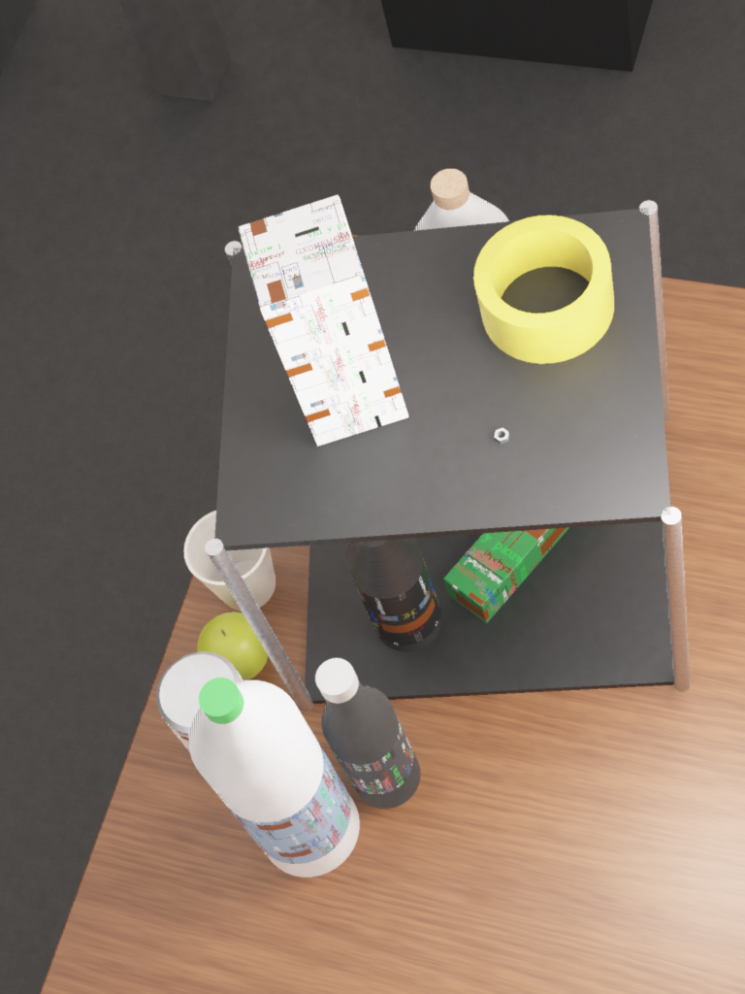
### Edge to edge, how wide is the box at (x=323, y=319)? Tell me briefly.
7 cm wide.

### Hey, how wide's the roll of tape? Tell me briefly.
Looks like 10 cm.

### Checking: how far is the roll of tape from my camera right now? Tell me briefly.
133 cm.

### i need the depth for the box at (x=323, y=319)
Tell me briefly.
That's 118 cm.

